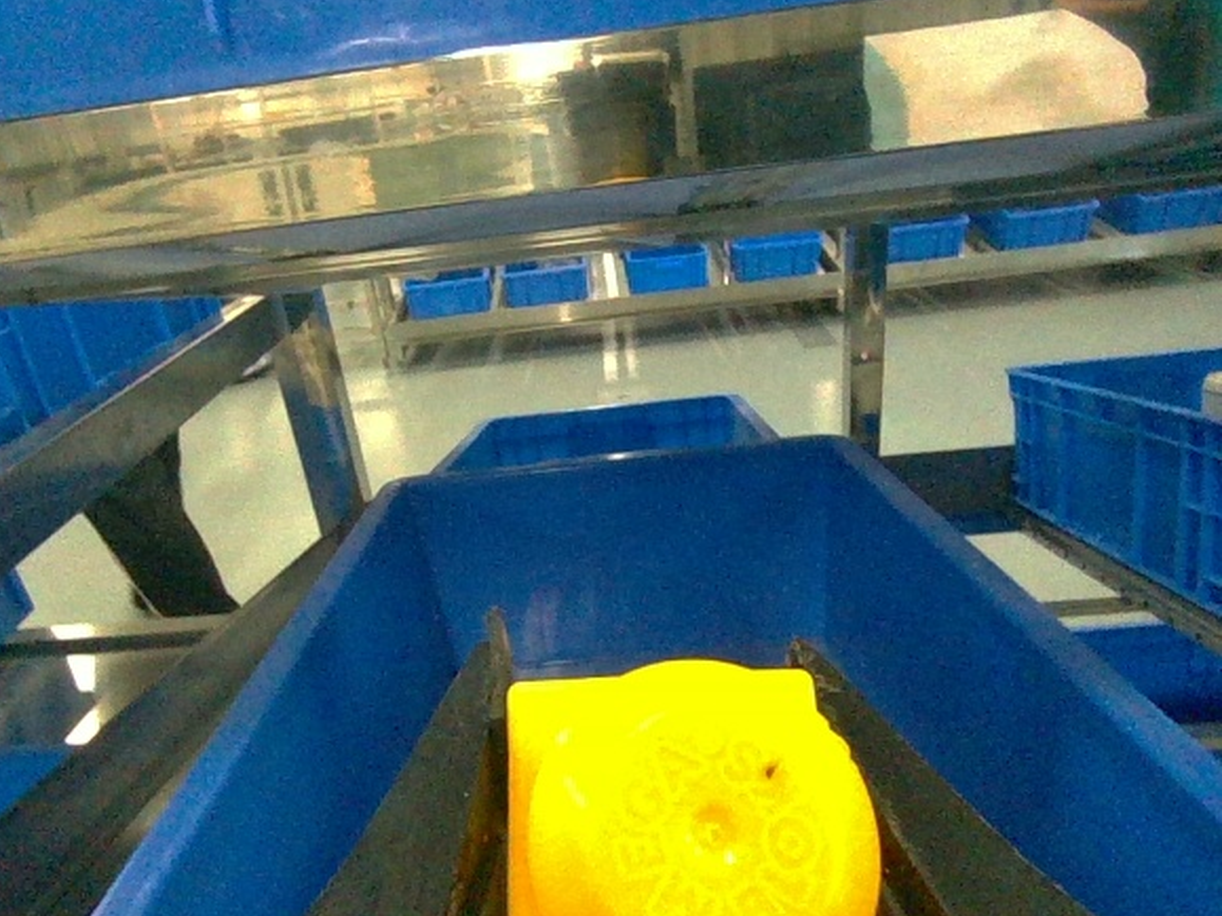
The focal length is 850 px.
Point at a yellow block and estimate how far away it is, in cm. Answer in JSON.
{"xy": [695, 826], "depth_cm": 6.5}
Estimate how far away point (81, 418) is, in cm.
65.2
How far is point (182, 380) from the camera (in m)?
0.80
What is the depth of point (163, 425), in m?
0.76
